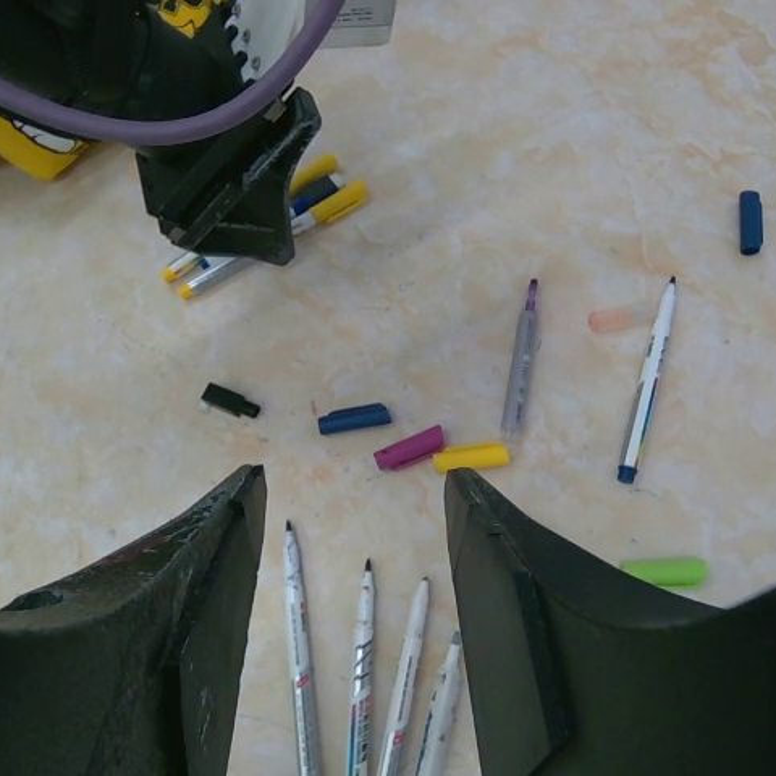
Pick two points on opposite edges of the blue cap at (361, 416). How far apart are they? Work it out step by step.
True span ≈ 4.0 cm
Edges: (319, 424), (388, 412)
Span in pixels = sqrt((388 - 319)^2 + (424 - 412)^2) = 70 px
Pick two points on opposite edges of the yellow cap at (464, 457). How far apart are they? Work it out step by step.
True span ≈ 4.2 cm
Edges: (433, 461), (509, 453)
Span in pixels = sqrt((509 - 433)^2 + (461 - 453)^2) = 76 px
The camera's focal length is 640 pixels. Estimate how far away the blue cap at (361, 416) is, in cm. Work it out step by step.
Depth = focal length * true span / span in pixels = 640 * 4.0 / 70 = 36.6 cm
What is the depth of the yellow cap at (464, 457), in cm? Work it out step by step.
Depth = focal length * true span / span in pixels = 640 * 4.2 / 76 = 35.4 cm
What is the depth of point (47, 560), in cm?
36.1
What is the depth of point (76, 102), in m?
0.246
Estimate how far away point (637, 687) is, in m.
0.052
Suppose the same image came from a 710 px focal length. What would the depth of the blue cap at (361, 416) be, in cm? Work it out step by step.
Depth = focal length * true span / span in pixels = 710 * 4.0 / 70 = 40.6 cm
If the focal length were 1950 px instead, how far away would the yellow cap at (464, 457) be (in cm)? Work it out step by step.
Depth = focal length * true span / span in pixels = 1950 * 4.2 / 76 = 107.8 cm
